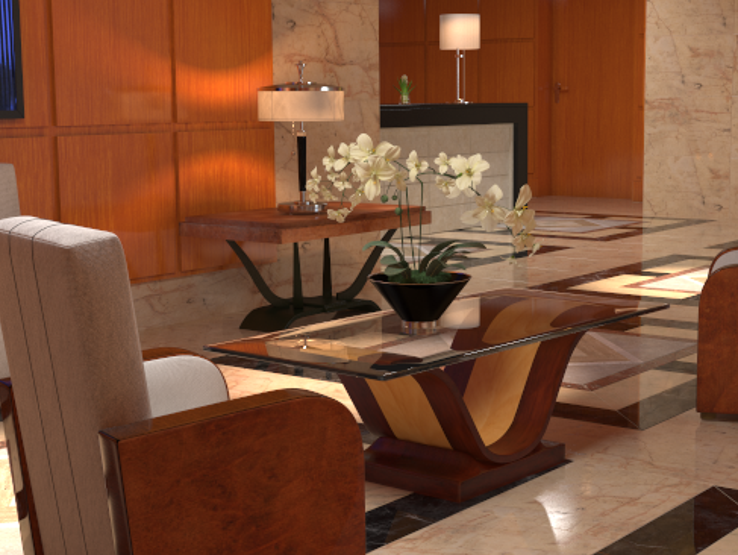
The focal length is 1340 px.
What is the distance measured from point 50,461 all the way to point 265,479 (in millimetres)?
531

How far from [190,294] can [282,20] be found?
67.7 inches

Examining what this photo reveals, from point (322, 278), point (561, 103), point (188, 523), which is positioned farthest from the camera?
point (561, 103)

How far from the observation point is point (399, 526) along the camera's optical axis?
385cm

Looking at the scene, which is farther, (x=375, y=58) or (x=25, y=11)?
(x=375, y=58)

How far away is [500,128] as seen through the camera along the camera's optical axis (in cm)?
1272

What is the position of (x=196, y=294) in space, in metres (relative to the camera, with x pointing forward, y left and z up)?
(7.49, 0.96, -0.10)

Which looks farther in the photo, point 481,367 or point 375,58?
point 375,58

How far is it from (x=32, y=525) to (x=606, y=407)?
2712mm

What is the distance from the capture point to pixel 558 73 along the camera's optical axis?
16.1m

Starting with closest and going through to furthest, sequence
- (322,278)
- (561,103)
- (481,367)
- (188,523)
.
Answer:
(188,523)
(481,367)
(322,278)
(561,103)

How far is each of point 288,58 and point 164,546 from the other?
18.3 feet

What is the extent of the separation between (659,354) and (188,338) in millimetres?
2373

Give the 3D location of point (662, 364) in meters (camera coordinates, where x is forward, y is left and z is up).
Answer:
(6.10, -1.34, -0.40)

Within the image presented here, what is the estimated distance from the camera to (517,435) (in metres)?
4.40

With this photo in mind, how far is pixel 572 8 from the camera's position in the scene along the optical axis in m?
15.9

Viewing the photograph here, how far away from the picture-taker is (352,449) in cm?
291

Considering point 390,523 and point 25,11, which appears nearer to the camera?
point 390,523

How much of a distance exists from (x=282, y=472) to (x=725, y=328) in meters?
2.60

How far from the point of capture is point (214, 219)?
6.94 m

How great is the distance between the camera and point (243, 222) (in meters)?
6.82

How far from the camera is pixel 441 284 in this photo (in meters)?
4.16

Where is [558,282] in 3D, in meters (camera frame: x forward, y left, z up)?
(8.79, -1.25, -0.03)
